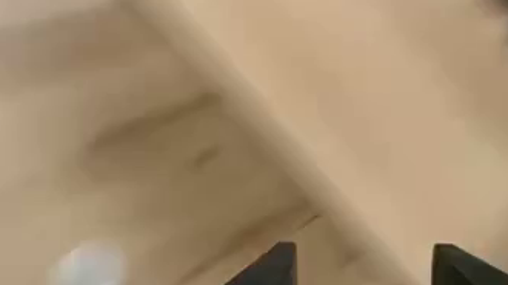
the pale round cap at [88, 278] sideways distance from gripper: Left 15.3 centimeters.
